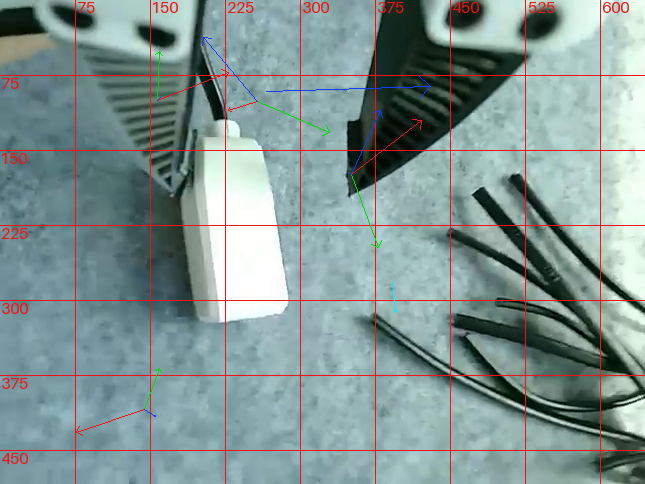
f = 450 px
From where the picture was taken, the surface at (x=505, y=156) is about 18.3 centimeters away.
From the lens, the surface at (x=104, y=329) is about 13.0 centimeters away.
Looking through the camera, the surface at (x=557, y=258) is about 18.1 centimeters away.
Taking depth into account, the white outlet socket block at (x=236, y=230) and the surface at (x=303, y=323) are 4.0 centimeters apart.
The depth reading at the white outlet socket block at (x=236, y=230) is 12.6 centimeters.
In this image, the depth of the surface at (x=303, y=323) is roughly 14.6 centimeters.
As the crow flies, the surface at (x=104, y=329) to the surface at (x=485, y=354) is 12.5 centimeters.
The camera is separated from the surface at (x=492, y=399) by 16.0 centimeters.
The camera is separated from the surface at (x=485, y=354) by 16.2 centimeters.
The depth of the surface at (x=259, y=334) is 14.2 centimeters.
